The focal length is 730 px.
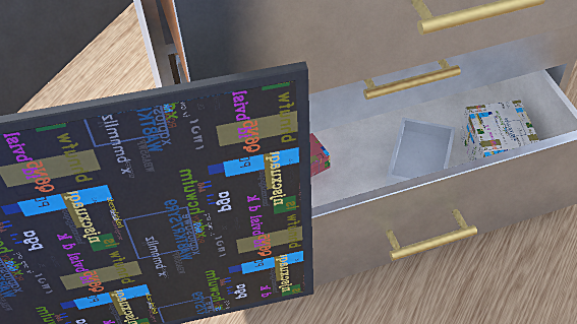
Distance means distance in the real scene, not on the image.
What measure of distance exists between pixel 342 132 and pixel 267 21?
1.595 feet

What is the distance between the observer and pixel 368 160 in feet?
3.180

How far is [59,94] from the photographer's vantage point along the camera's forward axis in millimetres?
1088

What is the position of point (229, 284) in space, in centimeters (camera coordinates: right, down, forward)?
(-5.4, 11.3, 67.1)

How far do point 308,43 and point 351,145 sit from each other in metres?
0.440

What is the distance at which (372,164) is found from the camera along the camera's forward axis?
3.169 ft

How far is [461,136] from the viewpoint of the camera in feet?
3.228

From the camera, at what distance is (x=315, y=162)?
0.937m

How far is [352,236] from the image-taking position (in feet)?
2.612

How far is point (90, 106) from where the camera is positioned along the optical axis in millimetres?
463

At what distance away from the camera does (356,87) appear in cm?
75.7

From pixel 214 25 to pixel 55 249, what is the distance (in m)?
0.216

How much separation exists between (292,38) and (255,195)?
0.414ft

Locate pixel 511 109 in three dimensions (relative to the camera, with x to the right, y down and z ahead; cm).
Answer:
(29.1, -6.9, 94.0)
